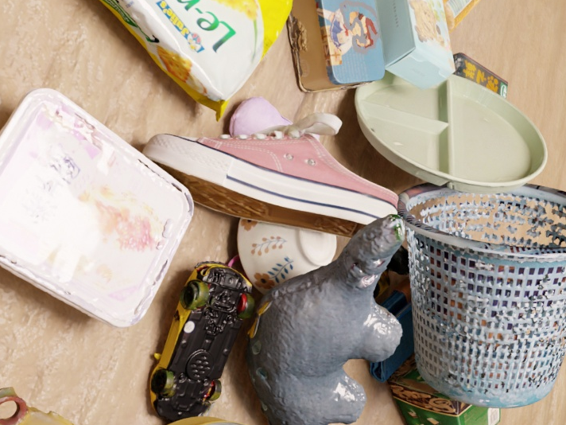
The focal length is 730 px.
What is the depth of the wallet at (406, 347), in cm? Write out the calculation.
Edge pixels: (404, 279), (391, 375)
Physical size: about 11.7 cm
Size in pixels = sqrt((404 - 391)^2 + (375 - 279)^2) = 97 px
Depth = focal length * physical size / size in pixels = 730 * 11.7 / 97 = 88.1 cm
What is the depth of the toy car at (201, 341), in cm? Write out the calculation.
Edge pixels: (230, 265), (167, 422)
Physical size: about 15.8 cm
Size in pixels = sqrt((230 - 167)^2 + (422 - 265)^2) = 169 px
Depth = focal length * physical size / size in pixels = 730 * 15.8 / 169 = 68.2 cm
